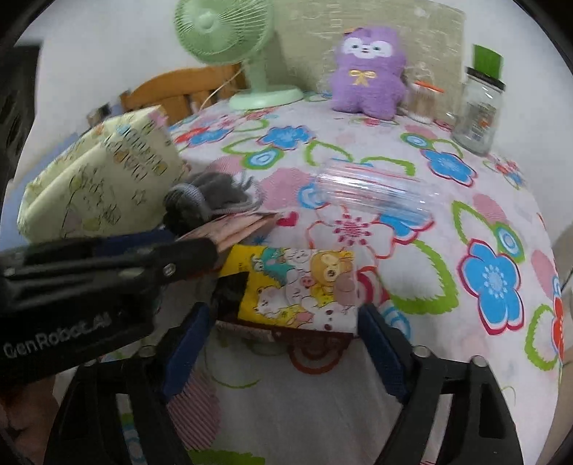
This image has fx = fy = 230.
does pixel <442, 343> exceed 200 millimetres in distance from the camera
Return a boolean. false
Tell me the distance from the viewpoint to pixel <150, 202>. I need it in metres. 0.165 metres
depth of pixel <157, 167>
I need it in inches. 6.3 inches
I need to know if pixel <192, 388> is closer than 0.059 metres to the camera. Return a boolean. false
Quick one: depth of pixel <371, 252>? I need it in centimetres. 14.6 centimetres
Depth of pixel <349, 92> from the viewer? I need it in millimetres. 319 millimetres
